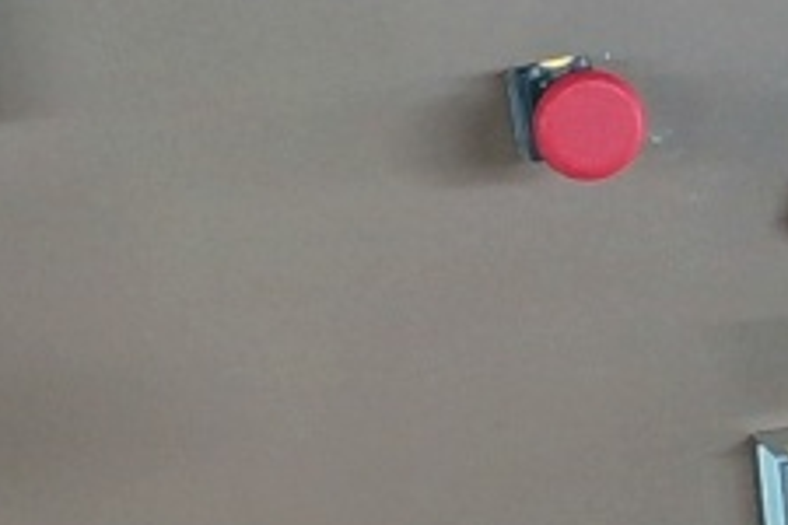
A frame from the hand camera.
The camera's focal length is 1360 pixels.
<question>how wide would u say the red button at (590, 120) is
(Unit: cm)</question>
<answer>3.9 cm</answer>
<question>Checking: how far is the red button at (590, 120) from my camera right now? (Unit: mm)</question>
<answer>472 mm</answer>
